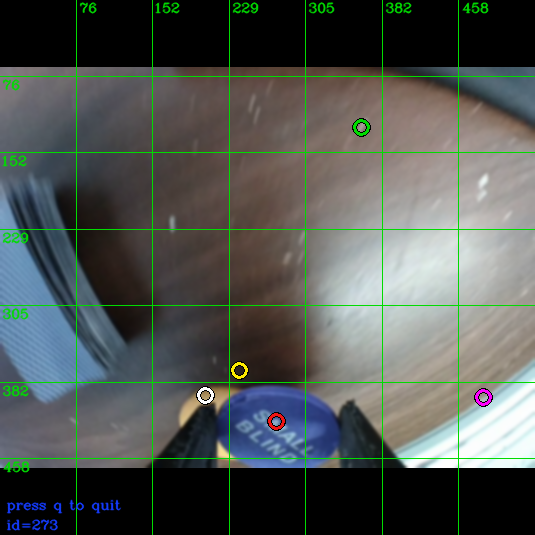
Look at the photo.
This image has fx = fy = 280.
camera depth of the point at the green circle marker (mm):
99
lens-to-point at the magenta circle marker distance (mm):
129
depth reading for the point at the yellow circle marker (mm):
120
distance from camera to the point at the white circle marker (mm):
121
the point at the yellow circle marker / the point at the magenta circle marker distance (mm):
148
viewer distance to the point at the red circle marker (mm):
83
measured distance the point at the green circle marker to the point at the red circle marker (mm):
114
